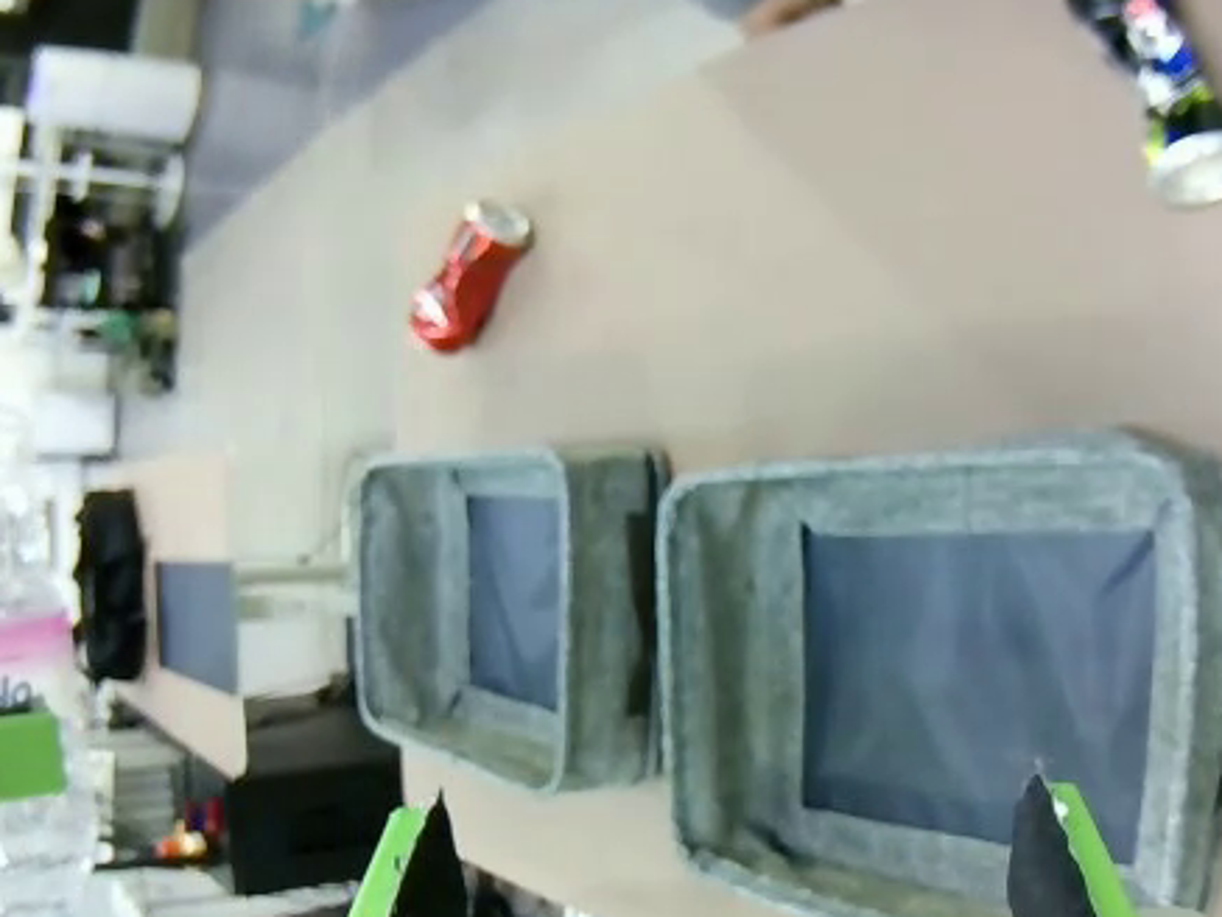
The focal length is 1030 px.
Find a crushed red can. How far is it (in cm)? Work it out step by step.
Position in the image: (451, 306)
Edges: (428, 345), (511, 206)
Span in the image = √((511 - 428)² + (345 - 206)²) = 162 px
True span ≈ 13.0 cm
Distance = focal length × true span / span in the image = 1030 × 13.0 / 162 = 82.7 cm
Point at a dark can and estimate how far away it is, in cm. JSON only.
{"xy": [1198, 157], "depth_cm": 35.3}
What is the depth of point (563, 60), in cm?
230.6
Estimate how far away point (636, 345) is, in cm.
68.3
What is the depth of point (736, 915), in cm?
62.6
